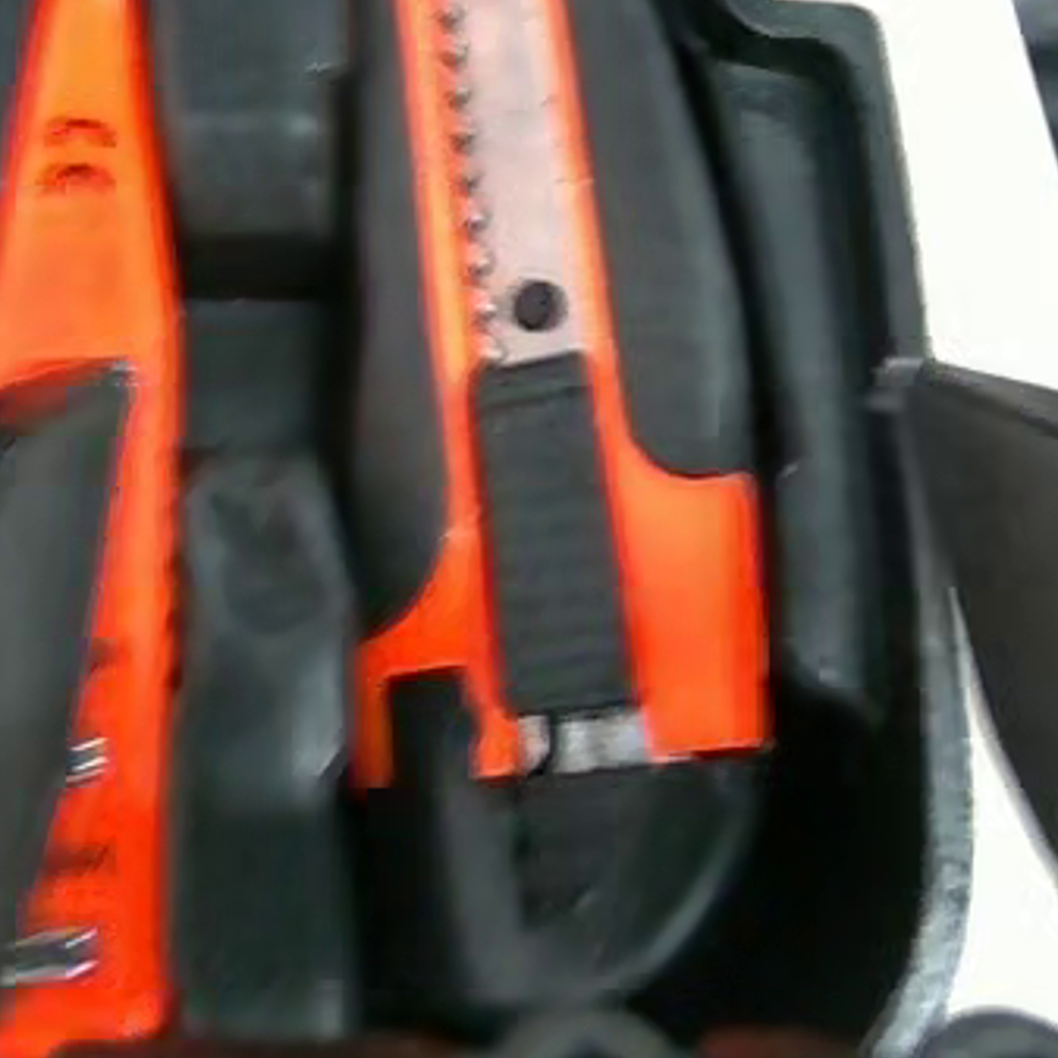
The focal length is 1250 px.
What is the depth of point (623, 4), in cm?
12.5
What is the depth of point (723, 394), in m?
0.11
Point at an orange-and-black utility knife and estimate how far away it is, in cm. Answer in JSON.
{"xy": [560, 720], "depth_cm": 10.3}
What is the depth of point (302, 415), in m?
0.12
